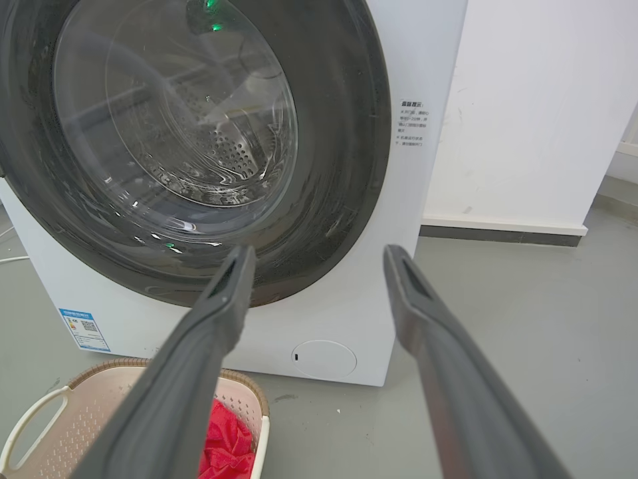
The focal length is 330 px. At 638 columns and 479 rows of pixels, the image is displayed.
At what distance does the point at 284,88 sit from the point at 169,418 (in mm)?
364

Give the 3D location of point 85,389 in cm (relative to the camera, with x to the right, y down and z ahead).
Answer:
(-35.5, 22.8, 48.8)

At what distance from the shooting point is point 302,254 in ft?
1.383

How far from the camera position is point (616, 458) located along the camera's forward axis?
52.6 centimetres

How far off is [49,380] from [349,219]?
716mm

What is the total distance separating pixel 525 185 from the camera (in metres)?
0.987

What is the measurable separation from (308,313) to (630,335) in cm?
76.9

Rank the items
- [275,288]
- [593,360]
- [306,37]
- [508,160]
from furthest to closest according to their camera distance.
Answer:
[508,160] > [593,360] > [275,288] > [306,37]

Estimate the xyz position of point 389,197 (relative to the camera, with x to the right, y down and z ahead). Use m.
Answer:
(0.086, -0.052, 0.403)

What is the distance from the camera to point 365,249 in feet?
1.473

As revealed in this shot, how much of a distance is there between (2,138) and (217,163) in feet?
0.880

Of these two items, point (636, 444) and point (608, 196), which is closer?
point (636, 444)

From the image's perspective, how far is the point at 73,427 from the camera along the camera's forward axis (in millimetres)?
471

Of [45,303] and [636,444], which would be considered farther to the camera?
[45,303]

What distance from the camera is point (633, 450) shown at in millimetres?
536

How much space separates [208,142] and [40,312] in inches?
28.93

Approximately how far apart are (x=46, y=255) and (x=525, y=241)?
4.134 ft

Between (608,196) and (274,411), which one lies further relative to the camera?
(608,196)

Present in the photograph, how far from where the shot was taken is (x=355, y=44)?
293mm

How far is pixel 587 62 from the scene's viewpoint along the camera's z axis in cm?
79.0

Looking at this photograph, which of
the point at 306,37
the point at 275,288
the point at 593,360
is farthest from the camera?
the point at 593,360

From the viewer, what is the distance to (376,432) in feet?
1.874

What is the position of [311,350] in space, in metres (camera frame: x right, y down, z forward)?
(-0.014, 0.194, 0.581)
